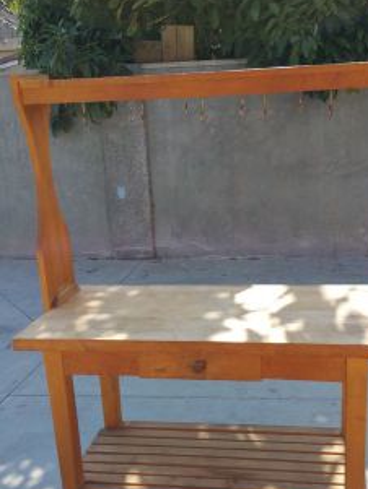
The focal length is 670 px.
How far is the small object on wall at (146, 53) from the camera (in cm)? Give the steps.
Edge pixels: (134, 51), (162, 51)
Real size ≈ 21.9 cm
Apparent size = 162 − 134 = 28 px
Distance = focal length × real size / apparent size = 670 × 21.9 / 28 = 524.0 cm
